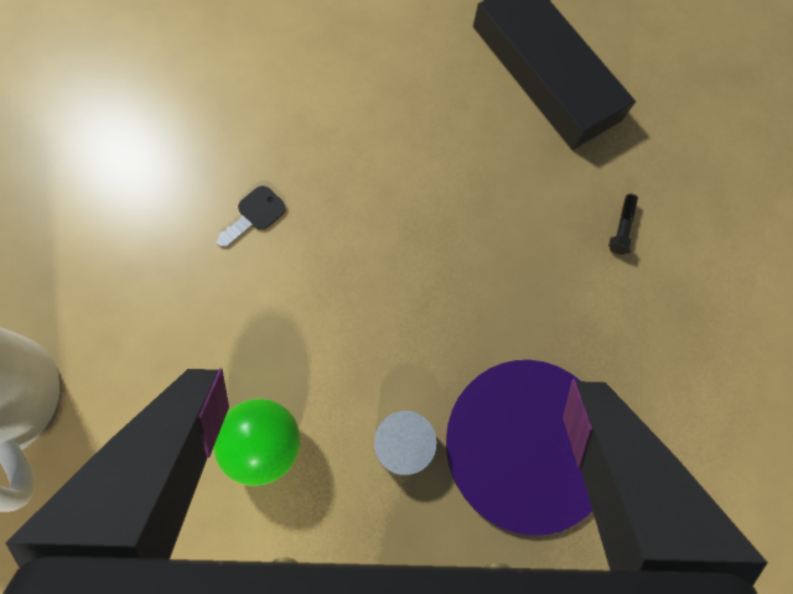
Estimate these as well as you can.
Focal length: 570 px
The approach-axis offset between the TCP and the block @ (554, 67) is 28.3 cm.
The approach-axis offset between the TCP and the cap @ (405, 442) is 10.3 cm.
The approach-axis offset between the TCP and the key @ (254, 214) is 21.1 cm.
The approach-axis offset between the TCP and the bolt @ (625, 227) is 21.4 cm.
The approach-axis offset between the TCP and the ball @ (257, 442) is 8.3 cm.
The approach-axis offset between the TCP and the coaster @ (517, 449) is 11.3 cm.
